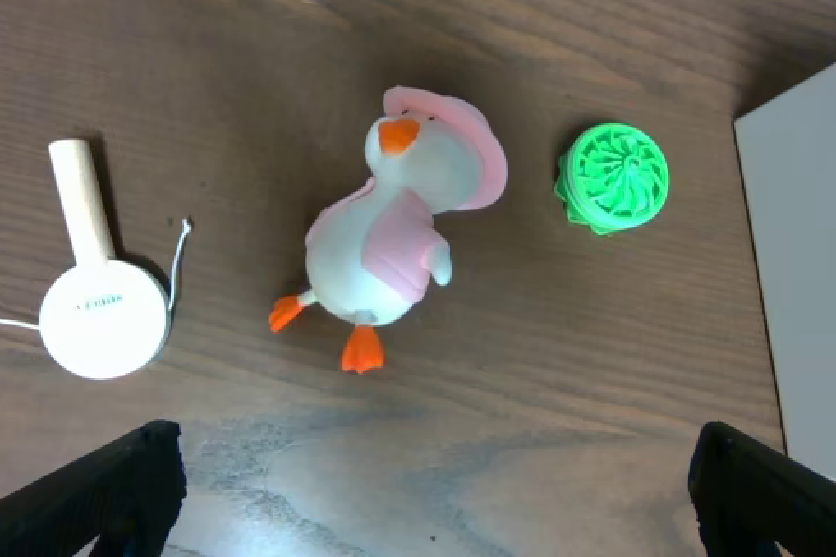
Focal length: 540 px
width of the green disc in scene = 5.2 centimetres
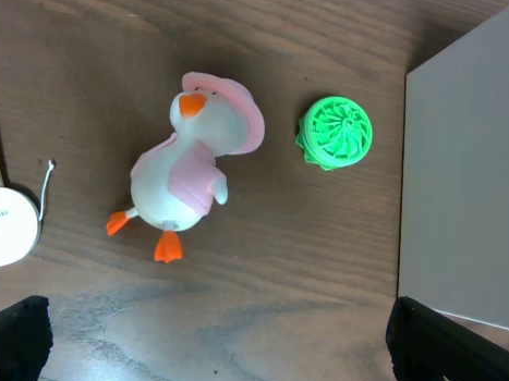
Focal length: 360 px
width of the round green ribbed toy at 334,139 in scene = 5.2 centimetres
